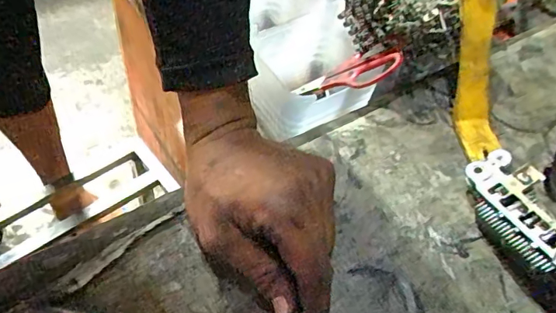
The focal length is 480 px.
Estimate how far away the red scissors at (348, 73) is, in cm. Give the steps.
Edges: (295, 89), (392, 73)
Physical size across the line of sight ≈ 8.3 cm
Size in the image = √((392 − 295)² + (89 − 73)²) = 98 px
Depth = focal length × physical size / size in the image = 480 × 8.3 / 98 = 40.7 cm
